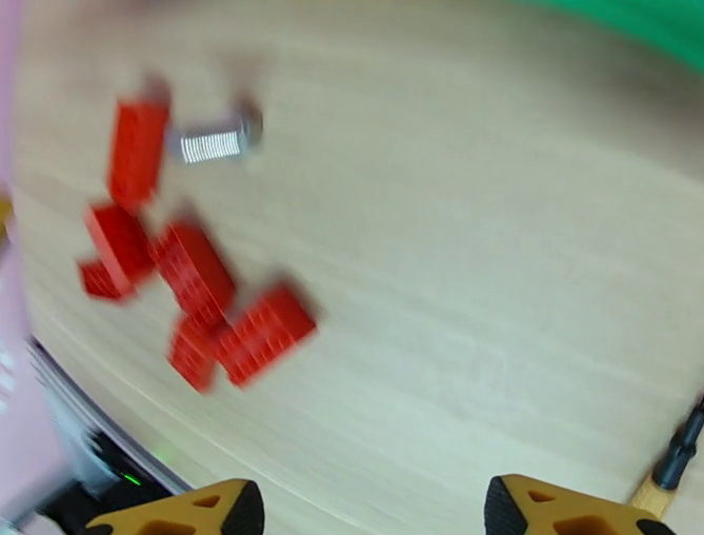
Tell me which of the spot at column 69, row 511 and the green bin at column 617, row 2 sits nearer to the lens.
The green bin at column 617, row 2
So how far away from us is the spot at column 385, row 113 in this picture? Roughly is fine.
180mm
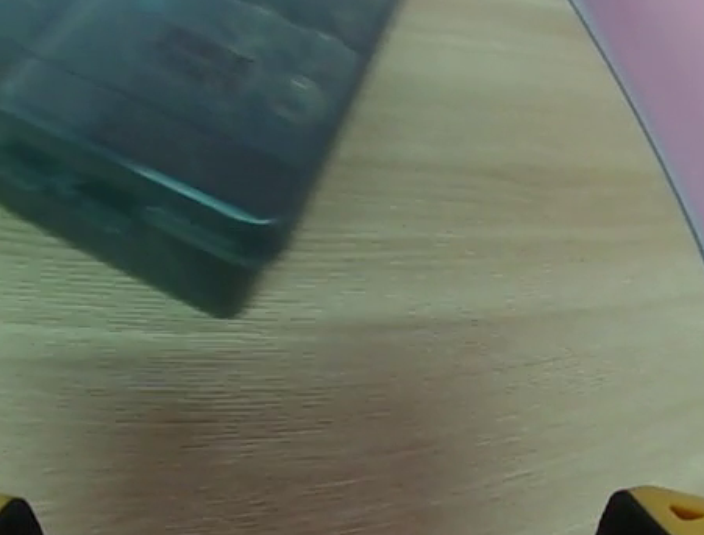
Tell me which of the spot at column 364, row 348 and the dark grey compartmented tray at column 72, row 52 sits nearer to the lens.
The dark grey compartmented tray at column 72, row 52
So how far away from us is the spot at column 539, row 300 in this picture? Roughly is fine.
226mm
